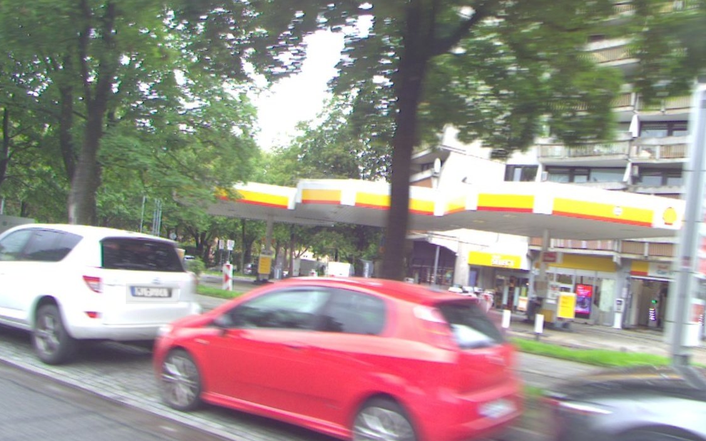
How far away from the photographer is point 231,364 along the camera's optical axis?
19.1 feet

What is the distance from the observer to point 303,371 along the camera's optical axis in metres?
5.29

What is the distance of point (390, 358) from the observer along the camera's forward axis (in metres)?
4.80

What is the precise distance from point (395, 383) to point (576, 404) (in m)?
1.42

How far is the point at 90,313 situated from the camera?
7473 millimetres

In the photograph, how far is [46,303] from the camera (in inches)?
321

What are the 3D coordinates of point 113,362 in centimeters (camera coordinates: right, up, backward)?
(-309, -180, -829)

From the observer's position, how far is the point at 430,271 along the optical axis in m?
47.3

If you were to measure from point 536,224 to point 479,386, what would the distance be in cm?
2279

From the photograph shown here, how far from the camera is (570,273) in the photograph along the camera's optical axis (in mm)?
38242

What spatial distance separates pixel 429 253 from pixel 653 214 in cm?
2260

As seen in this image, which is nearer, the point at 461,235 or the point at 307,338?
the point at 307,338

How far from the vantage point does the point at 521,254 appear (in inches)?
1503

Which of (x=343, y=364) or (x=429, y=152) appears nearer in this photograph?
(x=343, y=364)

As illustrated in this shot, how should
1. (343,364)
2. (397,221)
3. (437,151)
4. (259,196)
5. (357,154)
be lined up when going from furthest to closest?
1. (357,154)
2. (259,196)
3. (437,151)
4. (397,221)
5. (343,364)

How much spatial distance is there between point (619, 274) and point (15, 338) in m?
34.5

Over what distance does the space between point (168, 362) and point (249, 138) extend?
18540 mm

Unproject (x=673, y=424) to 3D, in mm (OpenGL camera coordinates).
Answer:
(1887, -1148, -3372)

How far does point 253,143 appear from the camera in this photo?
79.7ft

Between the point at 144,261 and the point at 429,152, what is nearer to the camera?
the point at 144,261

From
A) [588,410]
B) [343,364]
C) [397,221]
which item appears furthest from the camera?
[397,221]

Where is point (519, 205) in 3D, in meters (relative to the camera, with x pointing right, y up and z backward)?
(5.92, 0.54, -21.62)

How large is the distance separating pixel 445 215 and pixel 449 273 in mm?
14865
